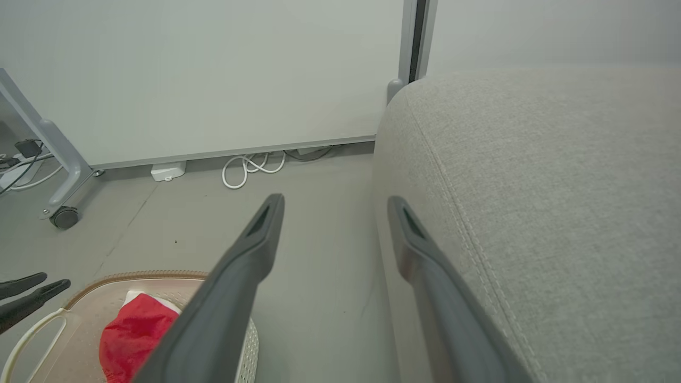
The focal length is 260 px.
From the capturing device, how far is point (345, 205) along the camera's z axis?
0.687m

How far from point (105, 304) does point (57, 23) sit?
61.3 centimetres

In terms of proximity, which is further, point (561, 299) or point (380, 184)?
point (380, 184)

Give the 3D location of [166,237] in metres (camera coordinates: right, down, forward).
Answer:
(-0.437, 0.121, 0.649)

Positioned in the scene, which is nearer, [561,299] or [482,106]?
[561,299]

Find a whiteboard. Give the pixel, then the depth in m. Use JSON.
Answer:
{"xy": [213, 79], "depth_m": 0.635}

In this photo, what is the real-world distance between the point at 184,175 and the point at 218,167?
0.361 ft

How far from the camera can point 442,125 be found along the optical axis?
11.31 inches

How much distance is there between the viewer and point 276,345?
1.479ft

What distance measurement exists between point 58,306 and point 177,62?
0.598 meters

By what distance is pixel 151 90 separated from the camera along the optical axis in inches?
25.23

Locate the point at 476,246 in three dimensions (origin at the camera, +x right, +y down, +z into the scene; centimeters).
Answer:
(10.0, 4.1, 18.4)

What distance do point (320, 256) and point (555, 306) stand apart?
0.476 meters

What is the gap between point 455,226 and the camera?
0.673 feet

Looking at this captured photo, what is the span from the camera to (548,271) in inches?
5.97

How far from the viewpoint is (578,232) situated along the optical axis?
0.160 meters

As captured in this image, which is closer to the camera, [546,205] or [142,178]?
[546,205]

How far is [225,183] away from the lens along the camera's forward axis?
786 millimetres

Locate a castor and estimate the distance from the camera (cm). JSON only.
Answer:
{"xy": [63, 217], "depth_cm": 68.1}
